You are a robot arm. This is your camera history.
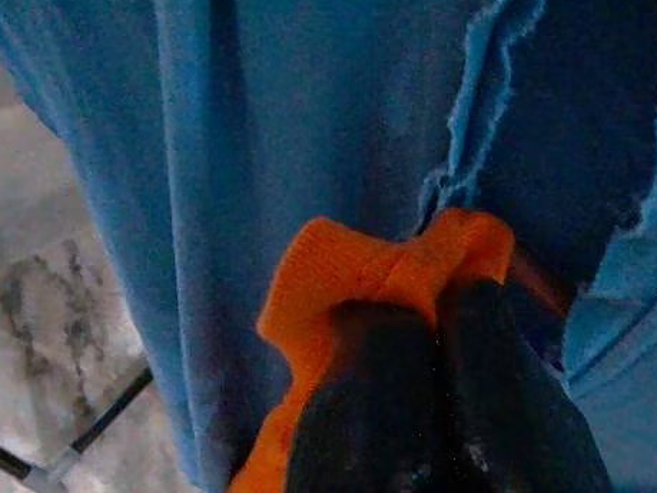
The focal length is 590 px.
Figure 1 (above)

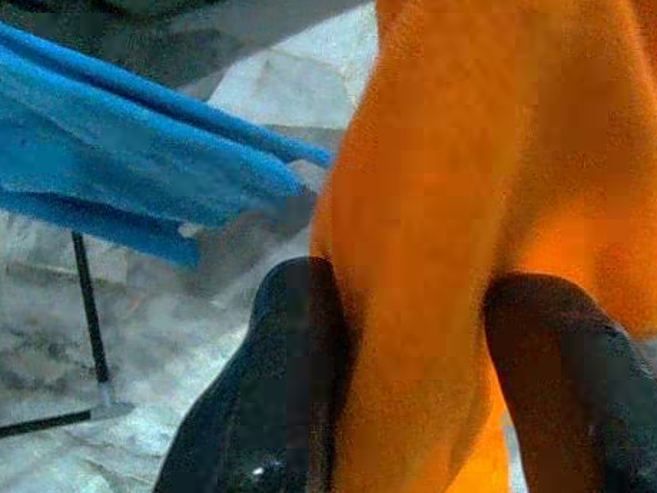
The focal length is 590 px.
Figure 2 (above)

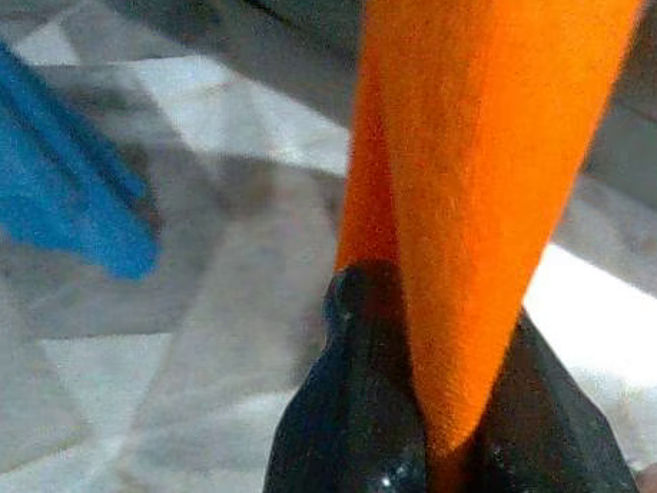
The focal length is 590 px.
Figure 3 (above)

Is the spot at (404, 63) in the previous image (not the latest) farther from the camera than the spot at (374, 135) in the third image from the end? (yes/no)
No
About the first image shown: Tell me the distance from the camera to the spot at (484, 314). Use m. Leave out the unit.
0.073
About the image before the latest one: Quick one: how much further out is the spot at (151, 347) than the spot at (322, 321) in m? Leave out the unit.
0.854
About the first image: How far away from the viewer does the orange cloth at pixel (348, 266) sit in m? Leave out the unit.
0.082
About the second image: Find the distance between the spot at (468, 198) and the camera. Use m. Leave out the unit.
0.070
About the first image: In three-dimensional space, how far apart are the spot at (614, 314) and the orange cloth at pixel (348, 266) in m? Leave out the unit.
0.045
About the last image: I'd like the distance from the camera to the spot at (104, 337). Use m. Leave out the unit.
0.737
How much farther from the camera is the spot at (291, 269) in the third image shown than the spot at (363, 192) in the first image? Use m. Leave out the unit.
0.667
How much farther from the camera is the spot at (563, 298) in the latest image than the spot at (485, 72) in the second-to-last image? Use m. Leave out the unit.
0.711
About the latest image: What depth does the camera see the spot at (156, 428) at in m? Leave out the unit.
0.693
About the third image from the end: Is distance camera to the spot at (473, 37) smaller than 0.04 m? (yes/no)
No
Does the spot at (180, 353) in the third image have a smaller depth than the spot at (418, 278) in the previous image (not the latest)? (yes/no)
No
